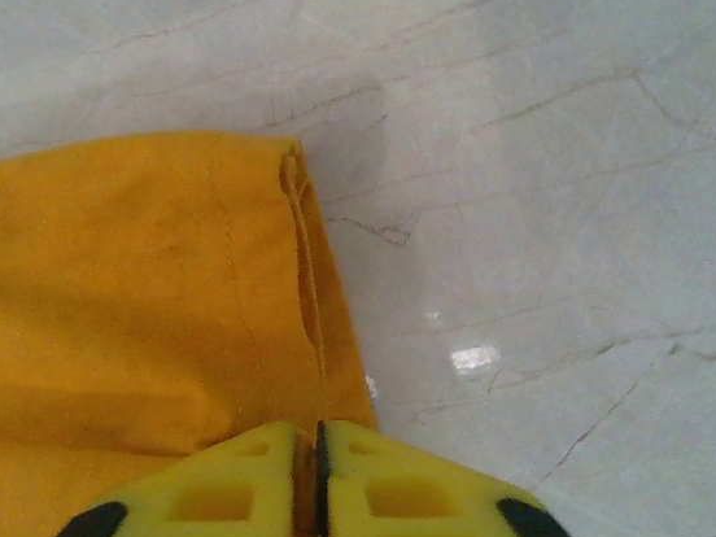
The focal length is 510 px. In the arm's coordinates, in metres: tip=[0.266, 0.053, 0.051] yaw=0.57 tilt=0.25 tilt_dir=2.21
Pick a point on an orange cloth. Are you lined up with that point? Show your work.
Orange cloth: pixel (121, 302)
Where the gripper would land: (311, 379)
Offset right in the picture ≈ -0.047 m
Offset up in the picture ≈ 0.017 m
Picture right, in the arm's axes = (cos(yaw), sin(yaw)) = (cos(0.57), sin(0.57)) = (0.842, 0.540)
Picture up, in the arm's axes = (-sin(yaw), cos(yaw)) = (-0.540, 0.842)
Move = offset right × picture right + offset up × picture up = -0.047 × (0.842, 0.540) + 0.017 × (-0.540, 0.842) = (-0.049, -0.011) m
Goal = tip + move = (0.266, 0.053) + (-0.049, -0.011) = (0.217, 0.042) m
Length of the move = √((-0.049)² + (-0.011)²) = 0.050 m
Lined up (within 0.02 m)? 0.050 ≥ 0.02, so no
